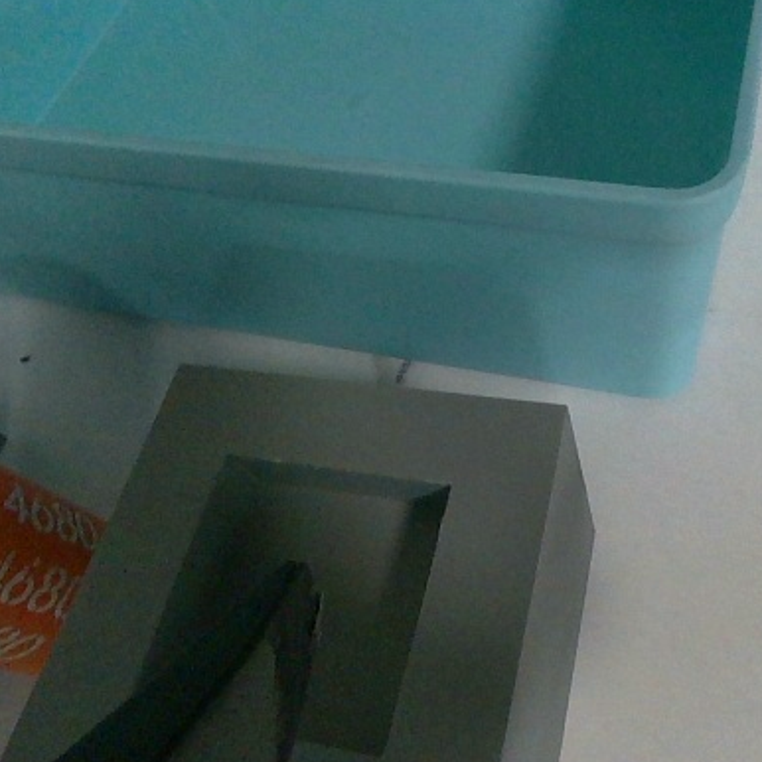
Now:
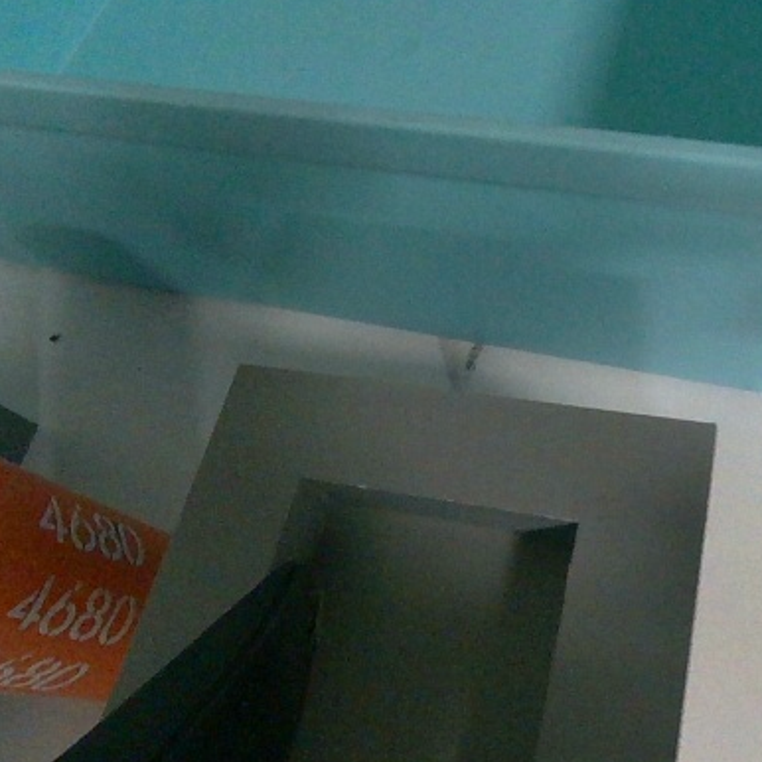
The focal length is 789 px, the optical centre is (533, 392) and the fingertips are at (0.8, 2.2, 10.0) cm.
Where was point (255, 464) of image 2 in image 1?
[189, 443]
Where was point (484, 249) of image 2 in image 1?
[400, 271]
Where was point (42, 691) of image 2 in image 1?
[1, 662]
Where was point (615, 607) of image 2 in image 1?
[477, 552]
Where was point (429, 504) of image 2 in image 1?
[331, 474]
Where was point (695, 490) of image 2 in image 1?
[547, 457]
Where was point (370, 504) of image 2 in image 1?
[286, 479]
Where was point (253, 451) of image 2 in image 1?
[188, 432]
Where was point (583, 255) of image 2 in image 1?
[483, 277]
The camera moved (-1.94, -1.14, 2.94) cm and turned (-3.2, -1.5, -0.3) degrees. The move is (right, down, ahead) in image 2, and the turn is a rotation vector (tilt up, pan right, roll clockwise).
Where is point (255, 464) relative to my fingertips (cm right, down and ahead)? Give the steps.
In image 1: (189, 443)
Lens distortion: small
Without the rotation = (189, 443) rotated by (3.2, 1.5, 0.3) degrees = (214, 397)
Shift in y = 397 - 464 = -67 px
Pixels from centre = 397 - 392 = 5 px
Depth = (focal length * move down - pixels from centre * move ahead) / shift = (789 * (-1.14) - 5 * 2.94) / (-67) = (-899.46 - 14.7) / (-67) = -914.16 / (-67) = 13.6 cm
Right of the camera = (x - centre x) * depth / focal length = (255 - 533) * 13.6 / 789 = -4.8 cm
Down from the camera = (y - centre y) * depth / focal length = (464 - 392) * 13.6 / 789 = 1.2 cm
From the fingertips = (right, down, depth) - fingertips = (-4.8, 1.2, 13.6) - (0.8, 2.2, 10.0) = (-5.6, -1.0, 3.6) cm
Would the fingertips close on that exact spot? no
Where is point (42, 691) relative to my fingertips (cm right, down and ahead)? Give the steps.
In image 1: (1, 662)
Lens distortion: small
Without the rotation = (1, 662) rotated by (3.2, 1.5, 0.3) degrees = (38, 607)
Shift in y = 607 - 691 = -84 px
Pixels from centre = 607 - 392 = 215 px
Depth = (focal length * move down - pixels from centre * move ahead) / shift = (789 * (-1.14) - 215 * 2.94) / (-84) = (-899.46 - 632.1) / (-84) = -1531.56 / (-84) = 18.2 cm
Right of the camera ≈ -11.5 cm
Down from the camera ≈ 7.0 cm
From the fingertips = (right, down, depth) - fingertips = (-11.5, 7.0, 18.2) - (0.8, 2.2, 10.0) = (-12.3, 4.8, 8.2) cm
Would the fingertips close on that exact spot? no
